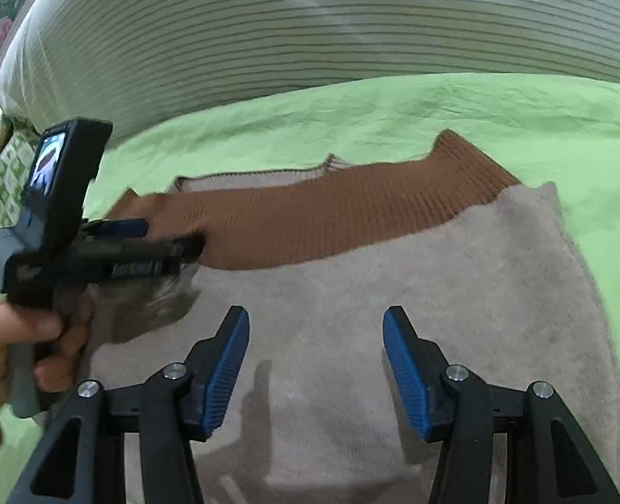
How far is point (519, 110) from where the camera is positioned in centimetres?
19.7

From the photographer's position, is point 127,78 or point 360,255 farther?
point 127,78

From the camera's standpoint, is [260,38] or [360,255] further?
[260,38]

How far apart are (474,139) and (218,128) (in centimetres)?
25.7

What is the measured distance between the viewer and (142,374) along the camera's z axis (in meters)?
0.161

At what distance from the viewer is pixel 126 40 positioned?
0.249m

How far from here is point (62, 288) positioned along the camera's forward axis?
5.74 inches

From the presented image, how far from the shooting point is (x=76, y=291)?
16.3cm

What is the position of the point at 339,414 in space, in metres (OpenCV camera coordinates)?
(0.013, 0.073, 0.125)

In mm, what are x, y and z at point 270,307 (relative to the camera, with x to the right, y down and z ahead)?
(-23, 31, 173)

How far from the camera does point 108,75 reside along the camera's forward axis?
0.294 metres

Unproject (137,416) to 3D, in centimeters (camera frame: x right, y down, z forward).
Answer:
(-4.6, 4.4, 6.5)

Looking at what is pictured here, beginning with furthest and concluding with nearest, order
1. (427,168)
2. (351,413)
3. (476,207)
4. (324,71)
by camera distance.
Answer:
1. (324,71)
2. (427,168)
3. (476,207)
4. (351,413)

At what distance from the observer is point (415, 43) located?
214mm

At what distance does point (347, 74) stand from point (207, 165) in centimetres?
16.7

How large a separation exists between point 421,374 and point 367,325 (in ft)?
0.227

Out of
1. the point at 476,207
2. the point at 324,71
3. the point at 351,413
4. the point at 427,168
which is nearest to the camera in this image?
the point at 351,413

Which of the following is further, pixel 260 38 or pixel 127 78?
pixel 127 78

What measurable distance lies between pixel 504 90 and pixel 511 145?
0.060 metres

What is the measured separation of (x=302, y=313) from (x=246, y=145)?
0.198 meters

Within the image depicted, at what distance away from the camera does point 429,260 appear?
0.533ft

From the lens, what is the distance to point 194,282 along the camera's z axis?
20.0cm

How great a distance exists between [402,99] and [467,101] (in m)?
0.057
